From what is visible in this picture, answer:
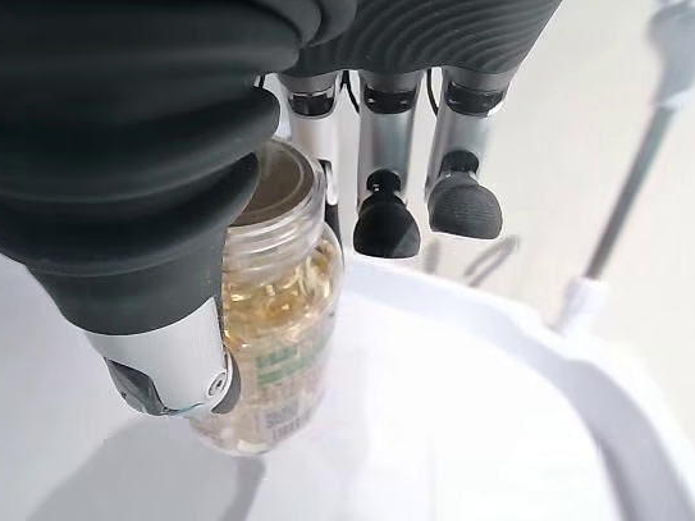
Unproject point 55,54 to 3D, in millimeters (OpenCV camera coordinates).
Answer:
(-35, -25, 48)

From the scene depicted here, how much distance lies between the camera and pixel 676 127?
1.685 ft

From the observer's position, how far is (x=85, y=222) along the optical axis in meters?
0.06

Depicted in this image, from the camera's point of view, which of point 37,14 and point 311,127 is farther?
point 311,127

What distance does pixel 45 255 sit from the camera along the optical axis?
0.06 metres

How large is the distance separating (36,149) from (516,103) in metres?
0.64

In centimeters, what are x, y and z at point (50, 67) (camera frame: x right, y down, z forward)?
(-3.6, -2.4, 4.8)

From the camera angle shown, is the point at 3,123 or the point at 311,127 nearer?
the point at 3,123

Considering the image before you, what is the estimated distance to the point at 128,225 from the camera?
65 millimetres

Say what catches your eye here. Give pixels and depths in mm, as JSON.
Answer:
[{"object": "bottle", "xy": [270, 333], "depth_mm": 145}]

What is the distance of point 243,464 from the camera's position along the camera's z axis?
9.13 inches

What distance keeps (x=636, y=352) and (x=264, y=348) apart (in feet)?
2.14

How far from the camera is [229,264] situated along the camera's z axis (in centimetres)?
12.6

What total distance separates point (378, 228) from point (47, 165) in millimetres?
109

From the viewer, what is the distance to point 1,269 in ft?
1.21

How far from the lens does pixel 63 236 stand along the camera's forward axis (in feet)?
0.20

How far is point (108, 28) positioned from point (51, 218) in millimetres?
31
